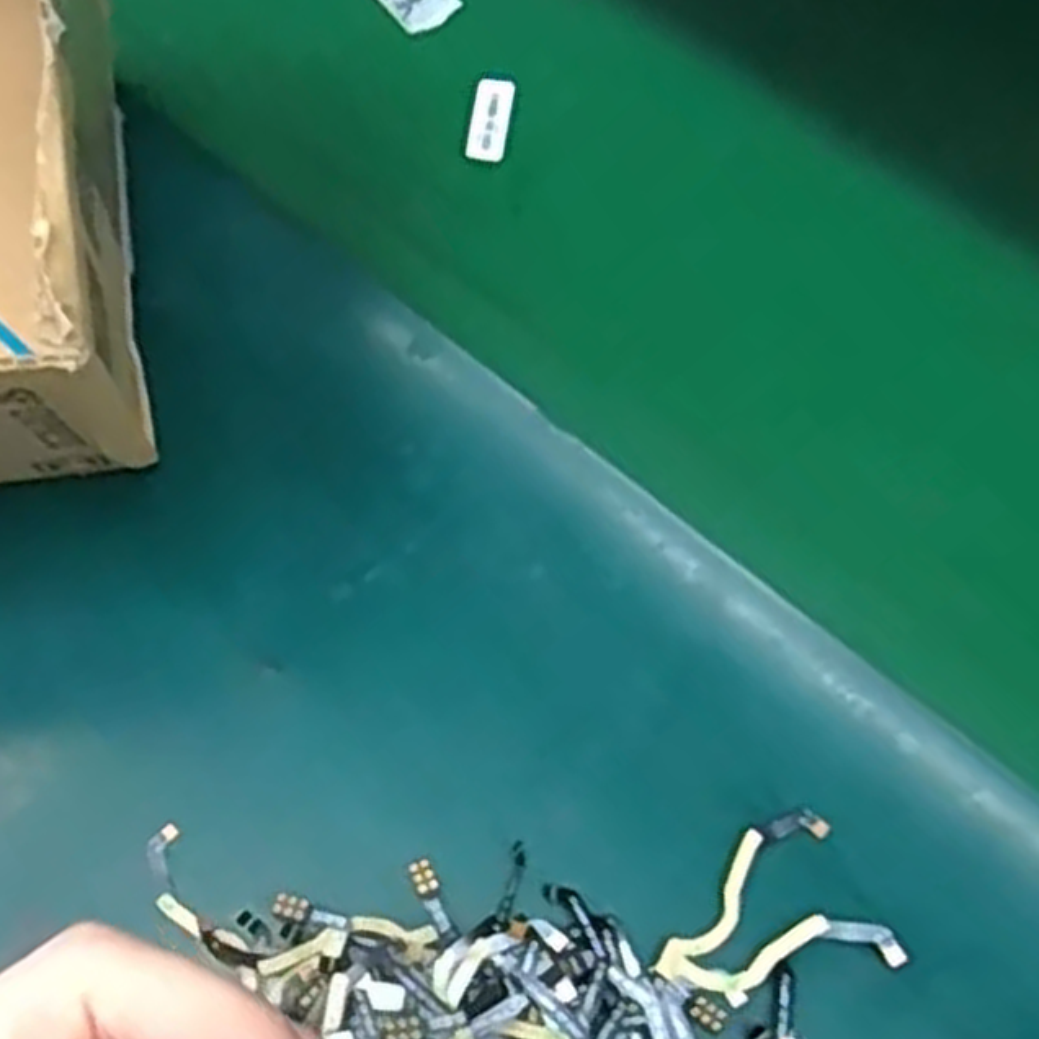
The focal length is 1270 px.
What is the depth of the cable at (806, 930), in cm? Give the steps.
Edge pixels: (663, 978), (885, 925)
Physical span ~ 4.8 cm
Apparent span = sqrt((885 - 663)**2 + (978 - 925)**2) = 228 px
Distance from the camera = focal length * physical span / apparent span = 1270 * 4.8 / 228 = 26.7 cm
